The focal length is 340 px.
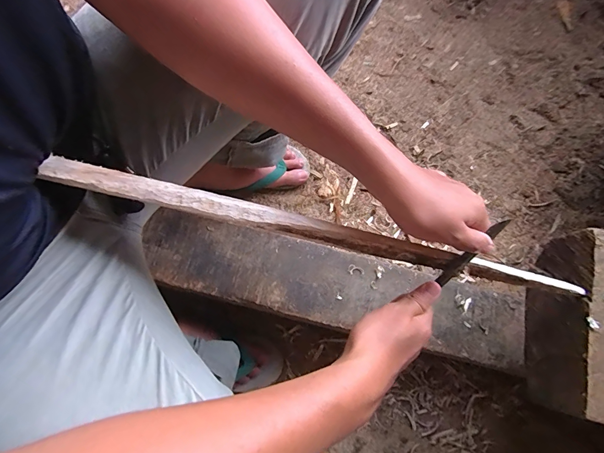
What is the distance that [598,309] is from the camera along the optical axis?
0.36m

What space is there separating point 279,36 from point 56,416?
323 millimetres

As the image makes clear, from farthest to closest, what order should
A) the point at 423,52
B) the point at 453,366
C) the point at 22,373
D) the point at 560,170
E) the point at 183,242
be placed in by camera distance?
1. the point at 423,52
2. the point at 560,170
3. the point at 453,366
4. the point at 183,242
5. the point at 22,373

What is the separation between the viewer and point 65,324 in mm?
302

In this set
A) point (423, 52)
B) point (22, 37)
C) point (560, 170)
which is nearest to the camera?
point (22, 37)

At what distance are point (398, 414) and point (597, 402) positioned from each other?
0.33 metres

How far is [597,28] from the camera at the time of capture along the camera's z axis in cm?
84.4

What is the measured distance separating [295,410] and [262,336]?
1.347ft

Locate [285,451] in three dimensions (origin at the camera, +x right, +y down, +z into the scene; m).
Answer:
(-0.011, 0.143, 0.218)

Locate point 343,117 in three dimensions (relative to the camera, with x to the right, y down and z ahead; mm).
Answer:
(32, -85, 267)

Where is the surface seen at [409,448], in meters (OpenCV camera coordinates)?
(0.187, 0.385, 0.597)

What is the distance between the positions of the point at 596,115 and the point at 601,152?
9.6 centimetres

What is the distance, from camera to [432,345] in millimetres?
529

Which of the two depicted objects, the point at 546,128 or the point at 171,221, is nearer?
the point at 171,221

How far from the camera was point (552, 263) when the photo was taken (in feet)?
1.40

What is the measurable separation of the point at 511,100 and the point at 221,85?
29.50 inches

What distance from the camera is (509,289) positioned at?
24.79 inches

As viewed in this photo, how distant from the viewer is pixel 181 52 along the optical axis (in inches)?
10.13

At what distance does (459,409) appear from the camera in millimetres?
601

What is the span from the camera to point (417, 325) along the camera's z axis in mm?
329

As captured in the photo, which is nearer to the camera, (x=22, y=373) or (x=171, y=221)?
(x=22, y=373)

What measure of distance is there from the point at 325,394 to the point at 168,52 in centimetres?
28.2

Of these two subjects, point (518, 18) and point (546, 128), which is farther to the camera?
point (518, 18)
